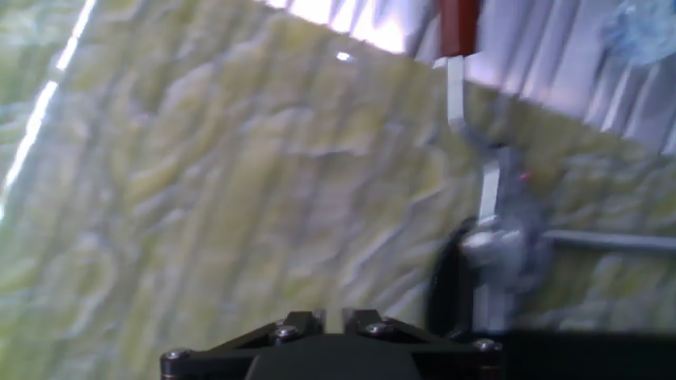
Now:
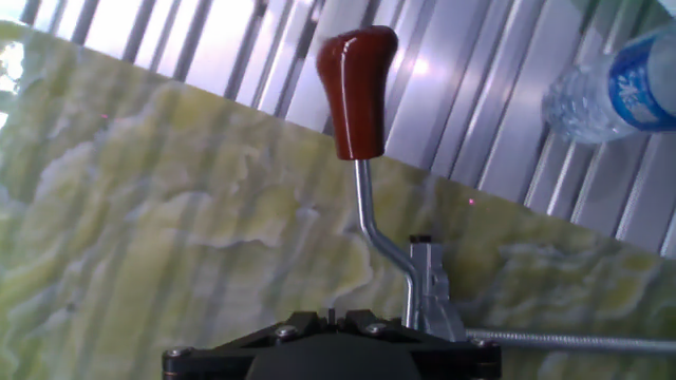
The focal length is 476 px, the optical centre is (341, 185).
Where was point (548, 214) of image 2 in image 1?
[604, 131]
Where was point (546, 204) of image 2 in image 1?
[603, 121]
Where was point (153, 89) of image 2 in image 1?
[265, 18]
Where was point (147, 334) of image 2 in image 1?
[255, 229]
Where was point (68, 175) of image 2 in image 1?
[190, 91]
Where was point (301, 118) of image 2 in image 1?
[389, 45]
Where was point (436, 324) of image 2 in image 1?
[517, 203]
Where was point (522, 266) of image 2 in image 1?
[580, 177]
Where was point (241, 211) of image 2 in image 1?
[336, 125]
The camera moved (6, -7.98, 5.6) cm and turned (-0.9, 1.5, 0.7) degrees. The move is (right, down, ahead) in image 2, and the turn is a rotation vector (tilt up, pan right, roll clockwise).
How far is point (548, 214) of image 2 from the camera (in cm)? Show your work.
Same point in image 1: (604, 131)
Lens distortion: small
Without the rotation = (604, 131) rotated by (0.9, -1.5, -0.7) degrees = (588, 121)
Disparity in y = 121 - 214 = -93 px
Pixels from centre = 121 - 185 = -64 px
Depth = (focal length * move down - pixels from centre * move ahead) / disparity = (476 * (-7.98) - (-64) * 5.6) / (-93) = (-3798.48 - (-358.4)) / (-93) = -3440.08 / (-93) = 37.0 cm
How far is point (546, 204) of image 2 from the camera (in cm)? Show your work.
Same point in image 1: (603, 121)
Lens distortion: small
Without the rotation = (603, 121) rotated by (0.9, -1.5, -0.7) degrees = (587, 111)
Disparity in y = 111 - 204 = -93 px
Pixels from centre = 111 - 185 = -74 px
Depth = (focal length * move down - pixels from centre * move ahead) / disparity = (476 * (-7.98) - (-74) * 5.6) / (-93) = (-3798.48 - (-414.4)) / (-93) = -3384.08 / (-93) = 36.4 cm
